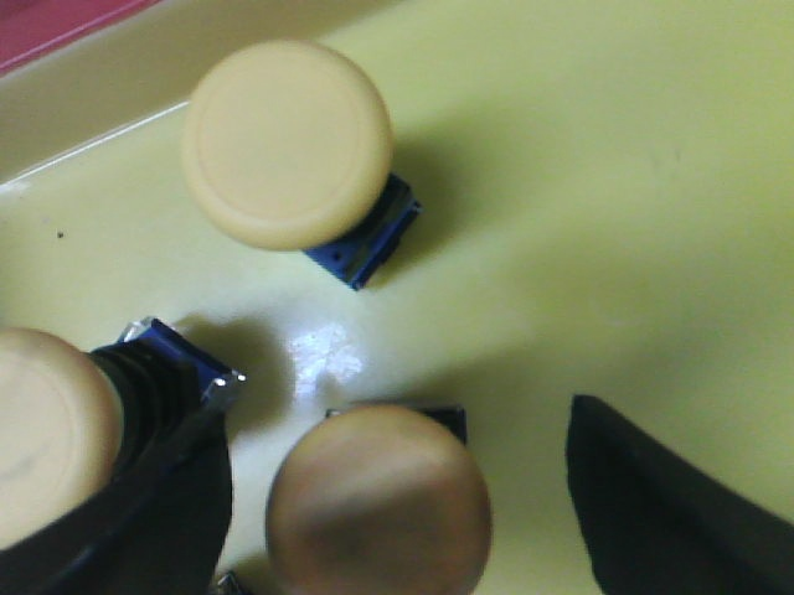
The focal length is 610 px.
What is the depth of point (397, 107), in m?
0.190
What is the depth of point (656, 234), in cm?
18.0
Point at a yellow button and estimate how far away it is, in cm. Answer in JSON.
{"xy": [288, 143], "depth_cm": 11.1}
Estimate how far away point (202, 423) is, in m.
0.107
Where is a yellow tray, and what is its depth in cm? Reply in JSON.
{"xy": [597, 149], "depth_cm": 18.5}
